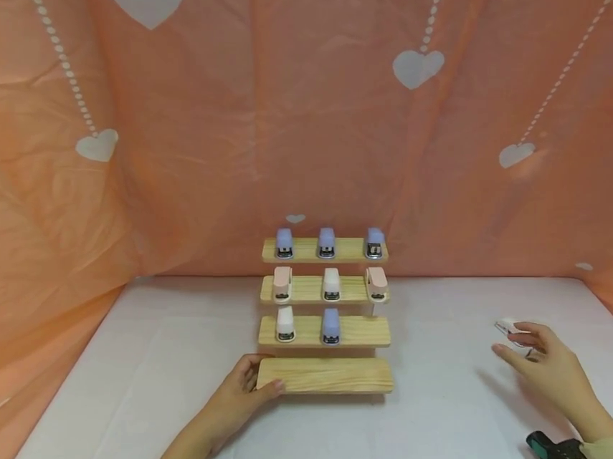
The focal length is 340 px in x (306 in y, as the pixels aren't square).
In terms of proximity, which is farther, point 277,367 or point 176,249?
point 176,249

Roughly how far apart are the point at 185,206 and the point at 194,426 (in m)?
0.337

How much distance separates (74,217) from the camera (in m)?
0.475

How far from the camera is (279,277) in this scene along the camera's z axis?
0.509 m

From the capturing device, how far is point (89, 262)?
0.530 meters

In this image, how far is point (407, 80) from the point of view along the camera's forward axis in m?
0.383

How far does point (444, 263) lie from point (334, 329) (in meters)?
0.324

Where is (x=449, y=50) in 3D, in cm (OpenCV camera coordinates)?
(15.8, -22.1, 36.9)

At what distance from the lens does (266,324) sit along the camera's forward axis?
1.750 feet

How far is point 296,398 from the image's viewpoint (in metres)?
0.512

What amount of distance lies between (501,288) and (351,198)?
1.431ft

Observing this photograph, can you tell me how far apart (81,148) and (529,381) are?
702 mm

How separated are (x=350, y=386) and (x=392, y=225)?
289mm

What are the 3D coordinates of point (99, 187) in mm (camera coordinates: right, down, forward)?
(-292, -65, 492)

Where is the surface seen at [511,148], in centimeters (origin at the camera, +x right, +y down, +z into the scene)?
(30.2, -13.2, 48.7)

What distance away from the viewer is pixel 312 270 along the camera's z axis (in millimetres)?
575

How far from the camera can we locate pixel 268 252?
541 millimetres

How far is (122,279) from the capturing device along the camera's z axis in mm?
664

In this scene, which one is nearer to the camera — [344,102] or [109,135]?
[344,102]

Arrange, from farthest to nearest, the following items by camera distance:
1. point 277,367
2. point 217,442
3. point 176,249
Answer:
point 176,249
point 277,367
point 217,442

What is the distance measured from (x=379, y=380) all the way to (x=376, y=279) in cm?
16.9

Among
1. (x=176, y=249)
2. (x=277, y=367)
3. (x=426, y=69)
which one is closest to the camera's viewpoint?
(x=426, y=69)

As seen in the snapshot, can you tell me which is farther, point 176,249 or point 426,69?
point 176,249
